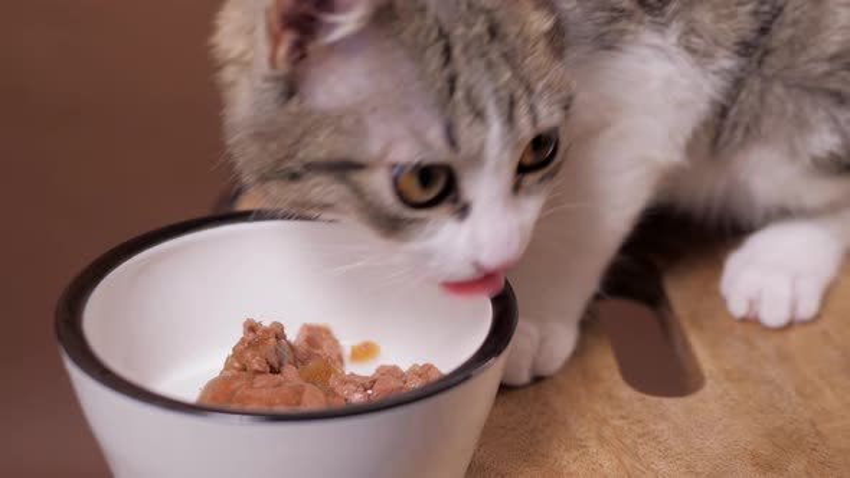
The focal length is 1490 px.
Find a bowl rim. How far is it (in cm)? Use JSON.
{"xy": [150, 398], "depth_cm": 38.6}
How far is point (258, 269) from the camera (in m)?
0.480
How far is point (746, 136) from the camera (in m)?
0.549
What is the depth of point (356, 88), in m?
0.427
